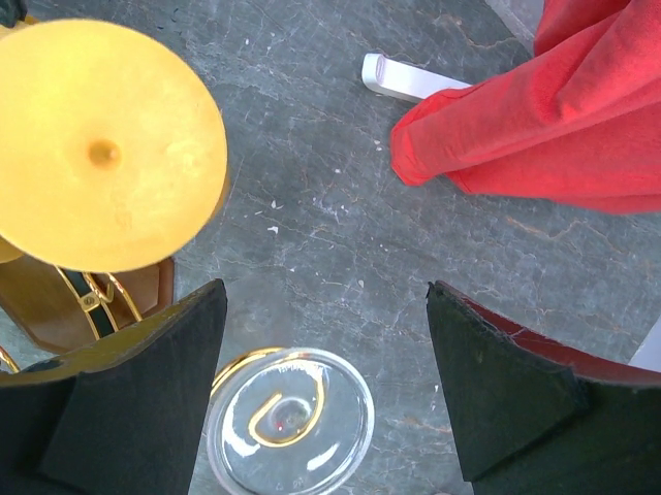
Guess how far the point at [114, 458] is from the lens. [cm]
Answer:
About 7 centimeters.
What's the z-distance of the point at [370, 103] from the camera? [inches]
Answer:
About 17 inches.
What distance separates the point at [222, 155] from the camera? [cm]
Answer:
About 14 centimeters.
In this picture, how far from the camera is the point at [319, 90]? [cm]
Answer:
About 41 centimeters.
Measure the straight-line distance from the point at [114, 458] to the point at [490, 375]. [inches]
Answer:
About 3 inches.
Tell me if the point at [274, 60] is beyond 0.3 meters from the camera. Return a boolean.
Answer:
True
